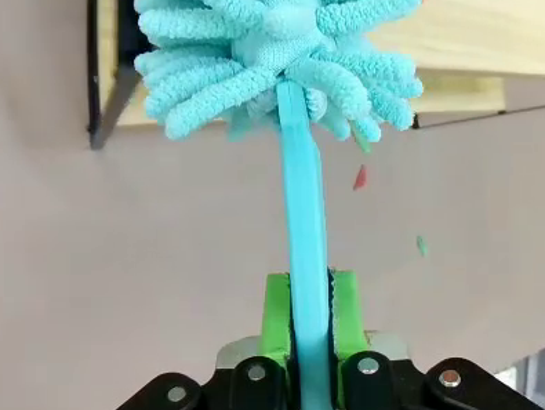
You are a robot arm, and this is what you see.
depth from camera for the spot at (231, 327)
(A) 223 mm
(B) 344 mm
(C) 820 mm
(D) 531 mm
D
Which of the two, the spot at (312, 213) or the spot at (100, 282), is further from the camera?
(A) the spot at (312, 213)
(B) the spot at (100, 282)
B
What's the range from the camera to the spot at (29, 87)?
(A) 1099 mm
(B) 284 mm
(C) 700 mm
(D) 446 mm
D
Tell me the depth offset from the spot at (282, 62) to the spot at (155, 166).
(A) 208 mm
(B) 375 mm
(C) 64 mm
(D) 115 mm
B
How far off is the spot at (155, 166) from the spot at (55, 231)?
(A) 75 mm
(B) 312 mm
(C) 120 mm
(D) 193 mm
C
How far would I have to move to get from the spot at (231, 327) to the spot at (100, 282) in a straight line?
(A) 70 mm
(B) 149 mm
B
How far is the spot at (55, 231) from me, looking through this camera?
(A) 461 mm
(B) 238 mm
A
